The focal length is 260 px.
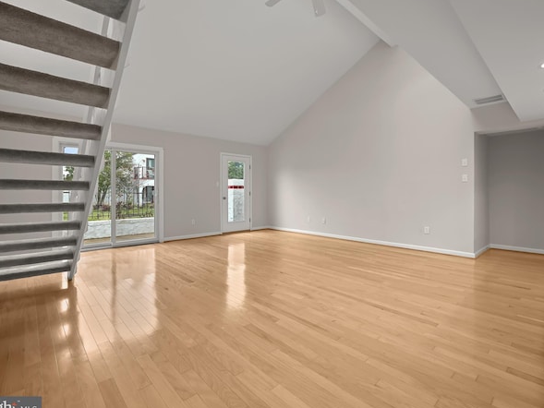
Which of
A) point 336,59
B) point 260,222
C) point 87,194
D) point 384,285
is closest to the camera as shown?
point 87,194

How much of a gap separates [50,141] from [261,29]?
4171mm

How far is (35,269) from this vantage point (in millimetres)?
3079

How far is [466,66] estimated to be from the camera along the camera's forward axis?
267cm

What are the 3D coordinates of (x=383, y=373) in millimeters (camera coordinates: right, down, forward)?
(684, 1040, 1636)

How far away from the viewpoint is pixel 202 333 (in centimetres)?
205

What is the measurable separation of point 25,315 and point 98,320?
78 centimetres

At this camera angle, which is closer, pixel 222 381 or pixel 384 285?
pixel 222 381

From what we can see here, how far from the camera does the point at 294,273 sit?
3.60 meters

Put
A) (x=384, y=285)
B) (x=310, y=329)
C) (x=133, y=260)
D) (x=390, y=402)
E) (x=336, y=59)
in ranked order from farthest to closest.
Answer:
1. (x=336, y=59)
2. (x=133, y=260)
3. (x=384, y=285)
4. (x=310, y=329)
5. (x=390, y=402)

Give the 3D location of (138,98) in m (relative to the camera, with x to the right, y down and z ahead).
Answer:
(-2.48, -1.96, 4.66)

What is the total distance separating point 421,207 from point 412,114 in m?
1.79

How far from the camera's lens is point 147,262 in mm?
4111

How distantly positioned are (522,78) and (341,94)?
4013 mm

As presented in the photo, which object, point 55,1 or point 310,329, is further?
point 55,1

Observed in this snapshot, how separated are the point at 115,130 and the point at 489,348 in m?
6.17

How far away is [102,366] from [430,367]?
6.86 feet

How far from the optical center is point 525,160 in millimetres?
4717

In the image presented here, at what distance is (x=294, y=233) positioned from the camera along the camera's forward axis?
712cm

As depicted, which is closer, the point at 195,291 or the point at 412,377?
the point at 412,377

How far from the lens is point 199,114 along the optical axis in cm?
564

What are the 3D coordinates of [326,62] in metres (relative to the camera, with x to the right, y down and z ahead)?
(1.17, -3.09, 5.59)

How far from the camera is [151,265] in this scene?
156 inches
